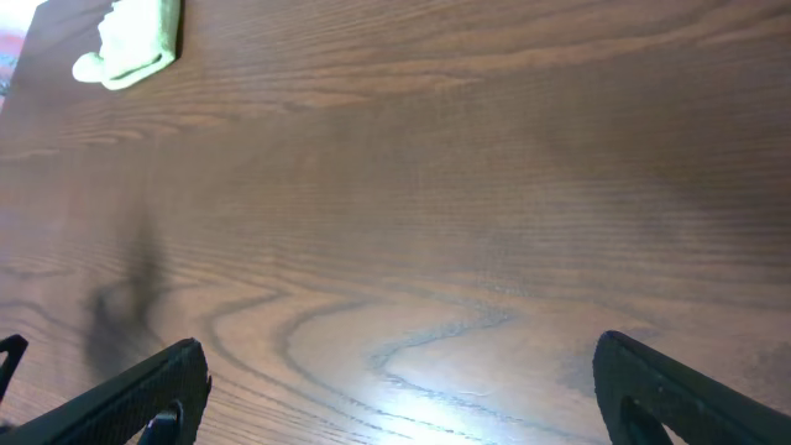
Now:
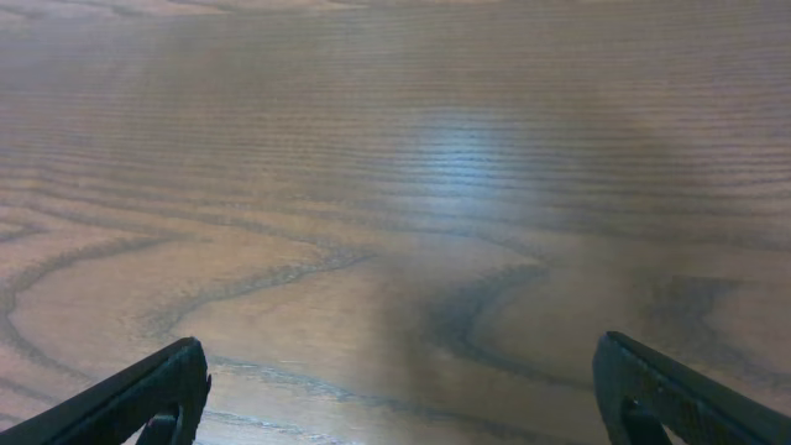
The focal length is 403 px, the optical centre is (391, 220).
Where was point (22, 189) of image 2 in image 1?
[268, 263]
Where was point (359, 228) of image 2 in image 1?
[501, 294]
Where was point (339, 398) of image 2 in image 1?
[501, 419]
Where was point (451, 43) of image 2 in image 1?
[564, 113]
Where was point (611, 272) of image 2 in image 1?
[717, 336]
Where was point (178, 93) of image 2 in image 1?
[347, 180]
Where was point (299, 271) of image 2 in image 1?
[462, 327]
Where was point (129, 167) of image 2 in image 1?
[328, 245]
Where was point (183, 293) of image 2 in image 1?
[386, 341]
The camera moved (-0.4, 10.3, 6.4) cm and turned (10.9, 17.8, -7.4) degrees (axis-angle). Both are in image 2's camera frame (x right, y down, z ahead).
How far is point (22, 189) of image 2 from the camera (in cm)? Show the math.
In image 1: (268, 263)
Lens distortion: small
With the camera's turn undone = (268, 263) rotated by (-10.9, -17.8, 7.4) degrees = (91, 329)
Disparity in y = 329 - 189 = 140 px
Pixels from centre = 329 - 220 = 109 px
Depth = (focal length · move down - pixels from centre · move ahead) / disparity = (403 · 10.3 - 109 · 6.4) / 140 = (4150.9 - 697.6) / 140 = 3453.3 / 140 = 24.7 cm
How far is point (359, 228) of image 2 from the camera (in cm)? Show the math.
In image 1: (501, 294)
Lens distortion: small
With the camera's turn undone = (501, 294) rotated by (-10.9, -17.8, 7.4) degrees = (360, 380)
Disparity in y = 380 - 228 = 152 px
Pixels from centre = 380 - 220 = 160 px
Depth = (focal length · move down - pixels from centre · move ahead) / disparity = (403 · 10.3 - 160 · 6.4) / 152 = (4150.9 - 1024) / 152 = 3126.9 / 152 = 20.6 cm
